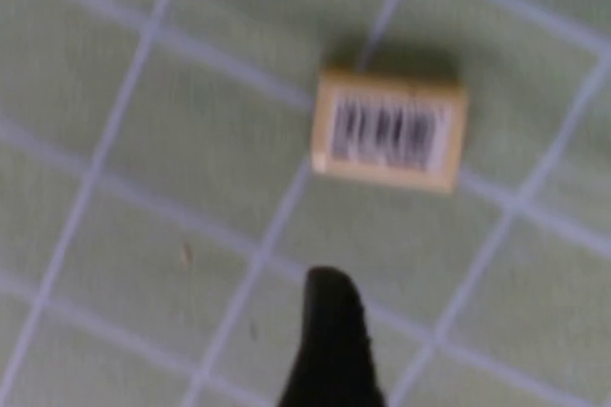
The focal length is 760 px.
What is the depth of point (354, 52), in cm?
19.1
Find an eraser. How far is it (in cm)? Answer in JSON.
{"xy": [386, 130], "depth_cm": 19.5}
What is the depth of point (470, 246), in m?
0.203
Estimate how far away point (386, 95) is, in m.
0.193
